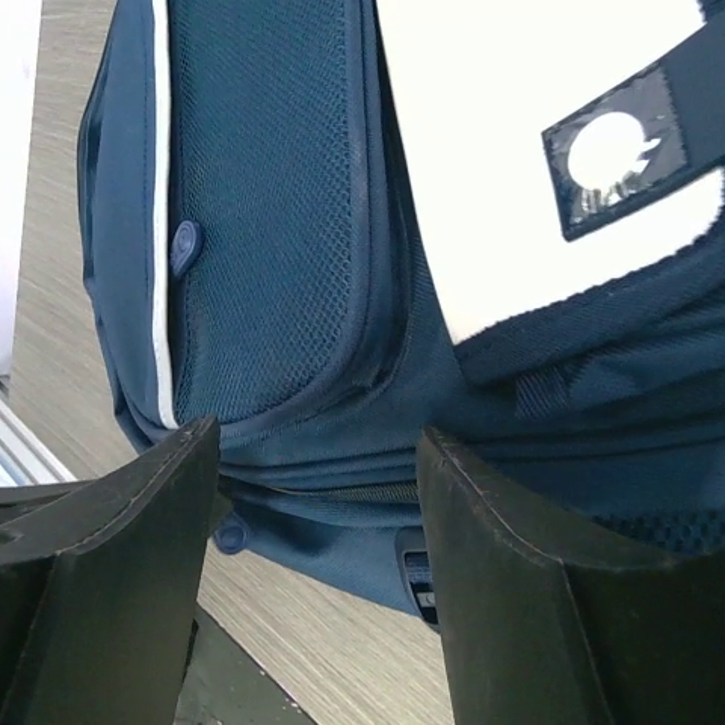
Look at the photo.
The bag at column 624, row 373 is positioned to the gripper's right.
